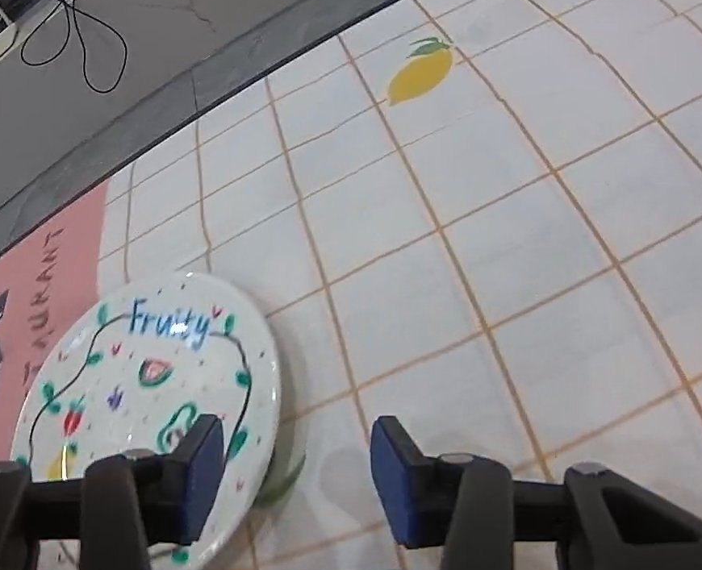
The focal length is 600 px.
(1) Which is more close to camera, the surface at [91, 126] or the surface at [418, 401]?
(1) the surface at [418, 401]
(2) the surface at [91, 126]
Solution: (1)
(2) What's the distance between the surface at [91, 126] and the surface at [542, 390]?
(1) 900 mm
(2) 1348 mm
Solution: (2)
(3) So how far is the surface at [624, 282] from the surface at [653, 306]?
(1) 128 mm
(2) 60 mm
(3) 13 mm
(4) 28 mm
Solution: (3)
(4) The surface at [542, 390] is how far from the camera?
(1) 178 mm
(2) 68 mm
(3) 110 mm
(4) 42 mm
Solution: (1)
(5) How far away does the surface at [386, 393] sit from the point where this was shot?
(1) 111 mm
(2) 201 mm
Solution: (2)
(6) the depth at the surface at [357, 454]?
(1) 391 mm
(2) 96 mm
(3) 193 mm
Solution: (3)
